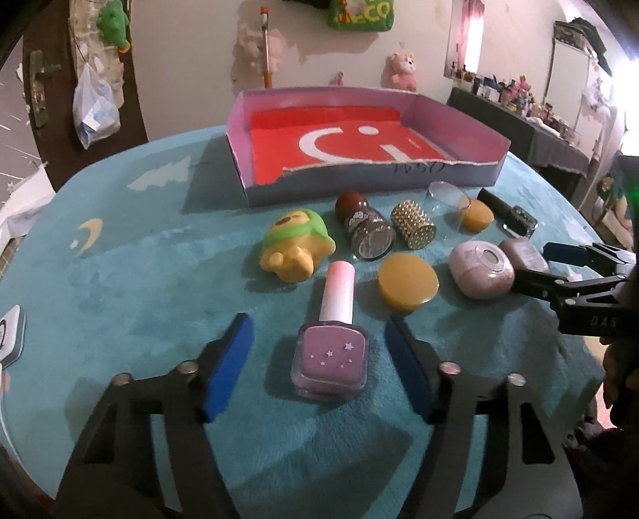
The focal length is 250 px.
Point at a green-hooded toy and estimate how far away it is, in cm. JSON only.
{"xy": [298, 242], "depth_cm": 13.3}
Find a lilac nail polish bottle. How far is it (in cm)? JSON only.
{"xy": [331, 352], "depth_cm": 10.2}
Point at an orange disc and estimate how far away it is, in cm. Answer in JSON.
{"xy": [409, 283], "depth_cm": 13.3}
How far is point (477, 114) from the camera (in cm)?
102.2
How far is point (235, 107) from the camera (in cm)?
22.3
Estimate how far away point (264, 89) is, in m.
0.30
